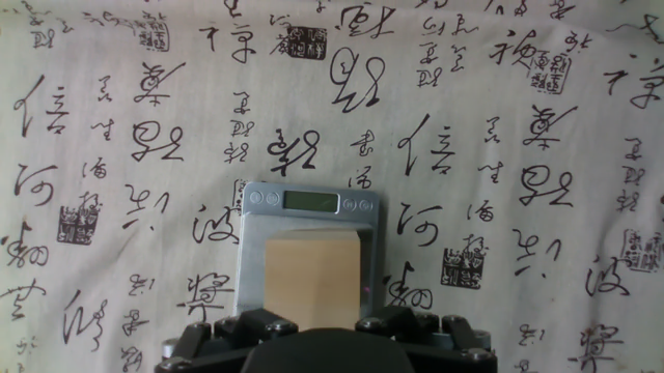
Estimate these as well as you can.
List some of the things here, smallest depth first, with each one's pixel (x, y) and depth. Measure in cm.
- wooden block: [312, 277]; 29.3 cm
- silver digital scale: [268, 209]; 35.7 cm

